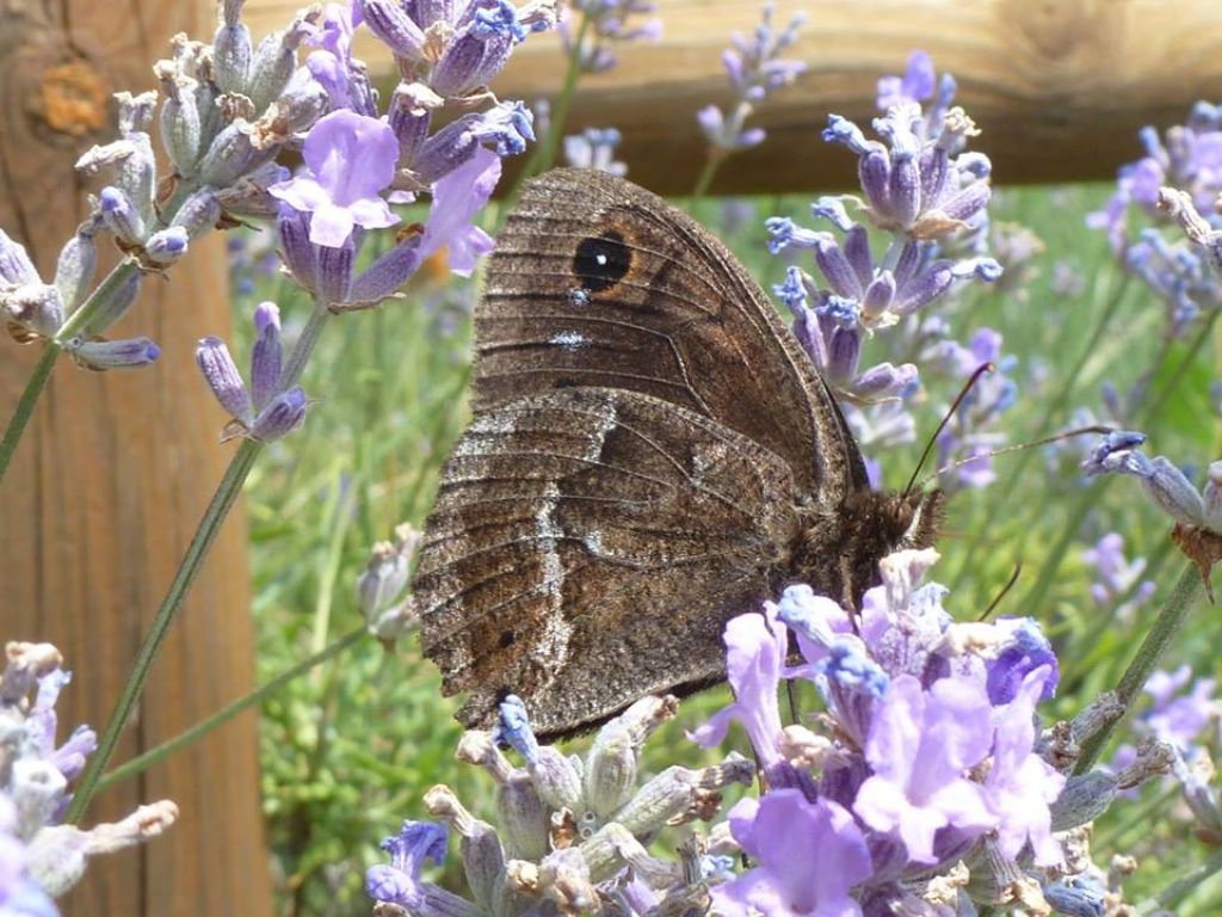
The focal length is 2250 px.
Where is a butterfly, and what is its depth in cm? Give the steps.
Location: (633, 468)
Edge pixels: (590, 727), (672, 209)
Apparent size = √((672 − 590)² + (727 − 209)²) = 524 px
True size ≈ 3.9 cm
Depth = focal length × true size / apparent size = 2250 × 3.9 / 524 = 16.7 cm
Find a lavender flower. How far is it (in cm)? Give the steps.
Location: (908, 263)
Edge pixels: (861, 443), (926, 57)
Apparent size = √((926 − 861)² + (443 − 57)²) = 391 px
True size ≈ 2.9 cm
Depth = focal length × true size / apparent size = 2250 × 2.9 / 391 = 16.7 cm
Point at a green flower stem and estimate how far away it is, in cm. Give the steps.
Location: (189, 576)
Edge pixels: (67, 822), (320, 301)
Apparent size = √((320 − 67)² + (822 − 301)²) = 579 px
True size ≈ 3.7 cm
Depth = focal length × true size / apparent size = 2250 × 3.7 / 579 = 14.4 cm
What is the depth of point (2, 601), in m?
0.209
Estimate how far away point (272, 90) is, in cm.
14.2
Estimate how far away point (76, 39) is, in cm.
19.8
